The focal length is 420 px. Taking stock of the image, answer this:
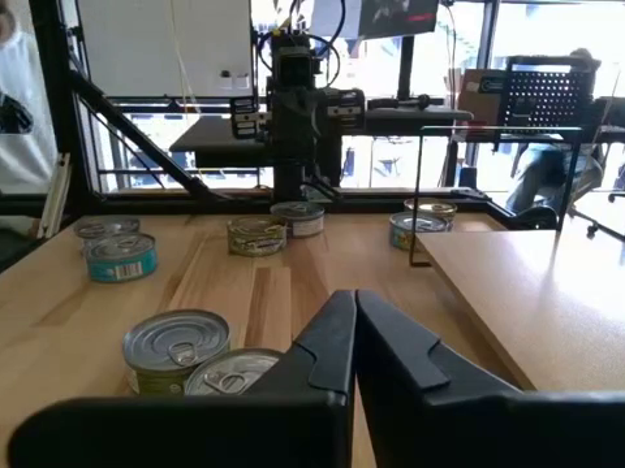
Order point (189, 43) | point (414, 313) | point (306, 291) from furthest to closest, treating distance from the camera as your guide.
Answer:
point (189, 43), point (306, 291), point (414, 313)

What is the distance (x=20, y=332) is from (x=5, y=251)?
240 millimetres

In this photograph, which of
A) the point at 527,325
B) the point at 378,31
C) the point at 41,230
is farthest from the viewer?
the point at 378,31

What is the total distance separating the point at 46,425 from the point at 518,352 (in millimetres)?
342

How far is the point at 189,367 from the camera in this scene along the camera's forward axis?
31.4 cm

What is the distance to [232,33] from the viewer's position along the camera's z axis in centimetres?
283.2

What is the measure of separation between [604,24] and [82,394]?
426.7 centimetres

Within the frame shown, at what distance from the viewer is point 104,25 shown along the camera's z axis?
270.6cm

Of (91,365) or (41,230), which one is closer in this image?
(91,365)

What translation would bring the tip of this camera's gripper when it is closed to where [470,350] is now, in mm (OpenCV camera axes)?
(135, 90, 280)

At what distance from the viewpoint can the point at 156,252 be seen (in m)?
0.58

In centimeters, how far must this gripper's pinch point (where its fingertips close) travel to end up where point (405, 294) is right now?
39.3

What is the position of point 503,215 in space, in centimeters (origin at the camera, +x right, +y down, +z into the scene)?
(32.4, -3.2, 71.0)

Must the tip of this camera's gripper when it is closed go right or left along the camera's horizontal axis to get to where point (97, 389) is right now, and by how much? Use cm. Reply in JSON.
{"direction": "left", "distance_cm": 18.4}

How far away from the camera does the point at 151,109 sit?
287.9 centimetres

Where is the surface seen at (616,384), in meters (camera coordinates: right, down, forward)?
(0.209, 0.104, 0.285)

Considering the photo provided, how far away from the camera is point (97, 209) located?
0.74 meters

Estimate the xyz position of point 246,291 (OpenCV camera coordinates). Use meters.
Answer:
(-0.075, 0.066, 0.486)

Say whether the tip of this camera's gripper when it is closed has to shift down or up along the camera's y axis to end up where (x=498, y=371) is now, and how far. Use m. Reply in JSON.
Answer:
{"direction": "down", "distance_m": 0.100}

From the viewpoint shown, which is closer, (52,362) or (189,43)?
(52,362)

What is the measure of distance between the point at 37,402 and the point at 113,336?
0.09m

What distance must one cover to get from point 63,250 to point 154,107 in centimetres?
255.6

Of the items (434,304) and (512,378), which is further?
(434,304)

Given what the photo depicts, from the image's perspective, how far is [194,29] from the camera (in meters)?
2.79

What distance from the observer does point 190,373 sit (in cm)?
31.1

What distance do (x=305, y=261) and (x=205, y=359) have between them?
25.7cm

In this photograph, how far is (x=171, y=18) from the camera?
2751 millimetres
